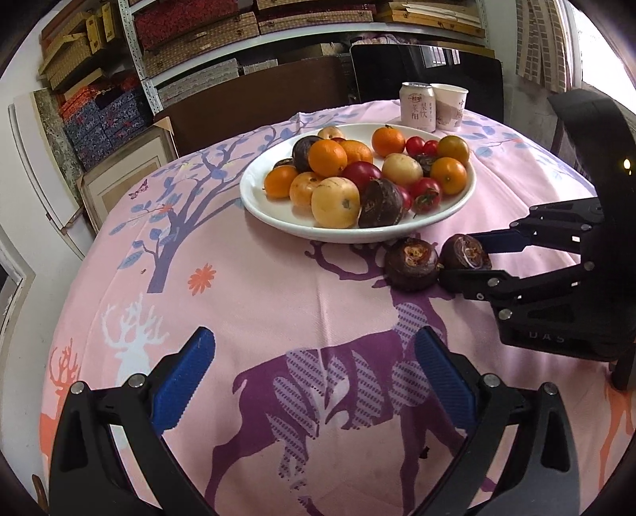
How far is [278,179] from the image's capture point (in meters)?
0.237

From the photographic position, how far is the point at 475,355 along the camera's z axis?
0.121m

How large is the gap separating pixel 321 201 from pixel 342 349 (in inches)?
4.28

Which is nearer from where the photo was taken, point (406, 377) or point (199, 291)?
point (406, 377)

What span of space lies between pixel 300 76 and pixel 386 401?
45.49 inches

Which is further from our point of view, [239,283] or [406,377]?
[239,283]

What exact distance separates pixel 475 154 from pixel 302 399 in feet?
1.237

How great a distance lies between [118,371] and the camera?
147 millimetres

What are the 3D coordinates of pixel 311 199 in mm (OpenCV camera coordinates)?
(-3, -54, 209)

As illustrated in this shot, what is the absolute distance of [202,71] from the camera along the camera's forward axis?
76.3cm

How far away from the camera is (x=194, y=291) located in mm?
198

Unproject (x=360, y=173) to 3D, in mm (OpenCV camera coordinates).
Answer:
(40, -77, 202)

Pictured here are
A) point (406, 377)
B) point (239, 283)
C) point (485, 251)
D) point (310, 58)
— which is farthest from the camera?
point (310, 58)

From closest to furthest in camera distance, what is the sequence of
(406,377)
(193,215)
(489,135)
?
(406,377), (193,215), (489,135)

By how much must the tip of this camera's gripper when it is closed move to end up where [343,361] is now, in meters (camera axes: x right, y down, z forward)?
(0.018, 0.027, 0.010)

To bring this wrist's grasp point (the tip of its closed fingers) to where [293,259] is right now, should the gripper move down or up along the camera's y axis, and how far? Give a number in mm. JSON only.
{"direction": "up", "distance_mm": 37}

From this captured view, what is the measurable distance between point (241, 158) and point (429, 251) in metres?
0.359

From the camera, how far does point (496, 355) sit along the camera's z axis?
0.382 feet

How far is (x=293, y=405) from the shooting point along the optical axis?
125 mm

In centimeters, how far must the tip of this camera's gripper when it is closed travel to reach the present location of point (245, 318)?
6.6

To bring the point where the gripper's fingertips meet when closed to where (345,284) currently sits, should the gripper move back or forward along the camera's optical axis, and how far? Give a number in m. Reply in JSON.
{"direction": "forward", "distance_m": 0.046}

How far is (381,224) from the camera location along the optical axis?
16.7 centimetres

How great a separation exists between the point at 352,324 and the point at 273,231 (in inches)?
4.77

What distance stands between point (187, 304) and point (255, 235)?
0.092 m

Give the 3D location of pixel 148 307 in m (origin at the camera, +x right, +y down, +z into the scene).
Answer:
(-0.161, 0.044, 0.194)

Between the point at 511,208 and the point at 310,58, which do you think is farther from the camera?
the point at 310,58

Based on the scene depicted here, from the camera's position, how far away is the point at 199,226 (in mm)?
267
